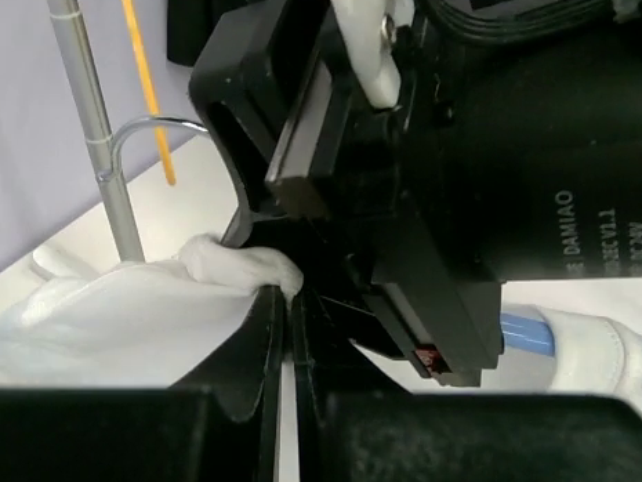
How far does the surface at [333, 142] lie from the point of view of this shot in inches? Answer: 2.9
Is the surface at [53, 217] nearer the camera than the surface at [602, 199], or is it the reverse? Answer: surface at [602, 199]
70 inches: is the surface at [220, 174] farther than that from the camera? True or false? Answer: false
Is the surface at [518, 126] nearer the camera than the surface at [617, 292], or is it the reverse? Answer: surface at [518, 126]
What's the distance from my viewpoint to the surface at [512, 347] in inches? Answer: 7.4
